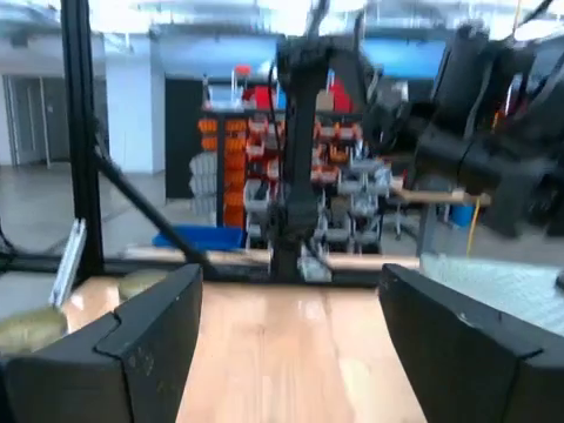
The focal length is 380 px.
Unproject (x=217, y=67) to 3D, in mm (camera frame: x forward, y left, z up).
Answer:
(4619, 792, 1765)

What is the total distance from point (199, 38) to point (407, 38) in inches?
96.83

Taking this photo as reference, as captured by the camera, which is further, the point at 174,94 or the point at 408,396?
the point at 174,94

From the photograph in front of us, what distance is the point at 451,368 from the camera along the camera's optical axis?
0.250 ft

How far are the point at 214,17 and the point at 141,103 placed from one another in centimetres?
140.6

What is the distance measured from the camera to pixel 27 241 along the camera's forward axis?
299.2cm

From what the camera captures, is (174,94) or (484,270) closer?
(484,270)

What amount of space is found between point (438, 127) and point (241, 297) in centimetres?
41.1

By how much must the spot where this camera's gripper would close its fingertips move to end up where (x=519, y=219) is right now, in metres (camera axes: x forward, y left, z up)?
(0.162, -0.160, 0.014)

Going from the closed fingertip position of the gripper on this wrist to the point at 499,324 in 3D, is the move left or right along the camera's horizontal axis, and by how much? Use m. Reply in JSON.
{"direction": "right", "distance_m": 0.037}

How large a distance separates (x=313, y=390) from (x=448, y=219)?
4.049m

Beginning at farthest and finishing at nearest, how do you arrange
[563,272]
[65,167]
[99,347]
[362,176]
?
[65,167] > [362,176] > [563,272] > [99,347]

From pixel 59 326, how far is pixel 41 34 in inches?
209.91

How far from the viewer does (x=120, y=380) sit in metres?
0.055

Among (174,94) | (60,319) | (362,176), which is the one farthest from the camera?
(174,94)

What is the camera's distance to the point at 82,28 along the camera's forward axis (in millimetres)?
594

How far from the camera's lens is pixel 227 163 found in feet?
8.665

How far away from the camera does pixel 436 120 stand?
1.261 ft

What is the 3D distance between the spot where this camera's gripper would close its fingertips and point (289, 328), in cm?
46.8

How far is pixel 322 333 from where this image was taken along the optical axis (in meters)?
0.548

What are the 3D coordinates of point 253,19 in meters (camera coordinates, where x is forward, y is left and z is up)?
(4.431, 0.344, 2.247)

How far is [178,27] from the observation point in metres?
4.555

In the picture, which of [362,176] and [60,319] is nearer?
[60,319]

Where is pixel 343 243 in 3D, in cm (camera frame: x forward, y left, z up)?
(238.8, -37.6, -20.1)

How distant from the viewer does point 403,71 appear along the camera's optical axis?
15.131ft

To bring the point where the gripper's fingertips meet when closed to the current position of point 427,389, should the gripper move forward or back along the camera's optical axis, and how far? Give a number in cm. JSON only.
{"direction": "back", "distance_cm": 2.5}

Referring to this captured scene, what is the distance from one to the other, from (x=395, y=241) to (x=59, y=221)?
3239 mm
